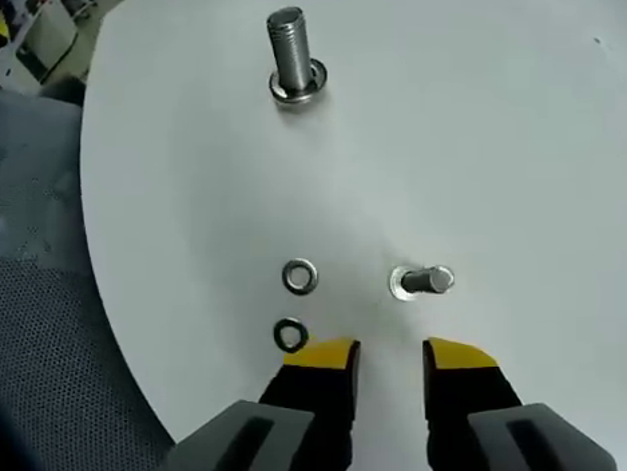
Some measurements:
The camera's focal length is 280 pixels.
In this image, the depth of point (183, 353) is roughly 14.9 cm.
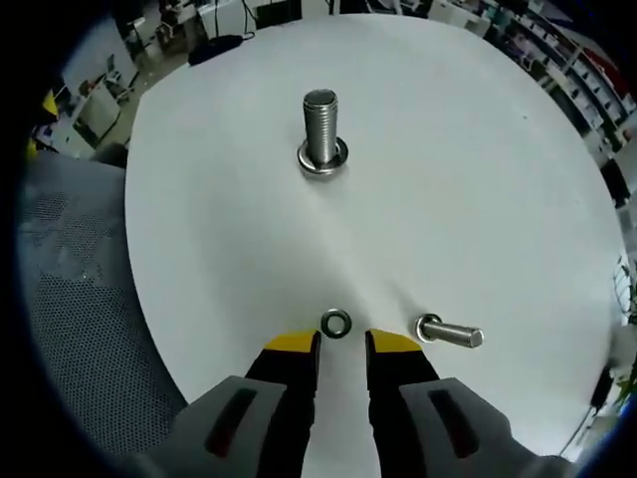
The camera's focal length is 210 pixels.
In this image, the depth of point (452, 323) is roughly 12.5 cm.
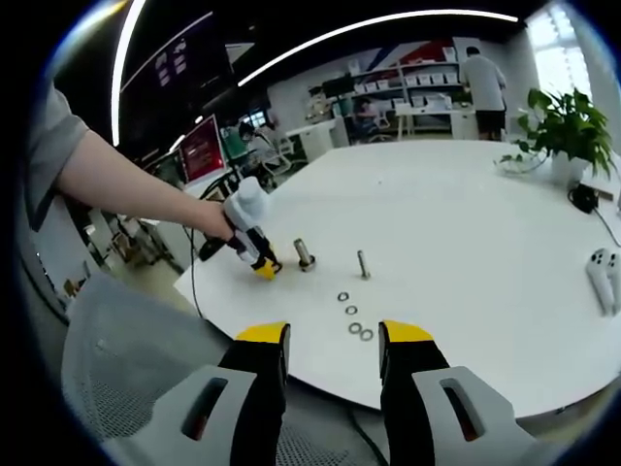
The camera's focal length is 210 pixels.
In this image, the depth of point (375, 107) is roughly 389.3 cm.
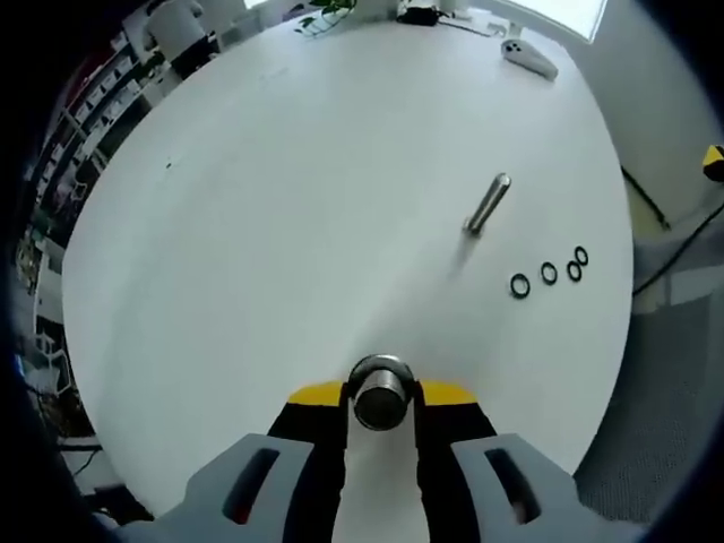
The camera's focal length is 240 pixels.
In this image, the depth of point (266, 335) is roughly 14.9 cm.
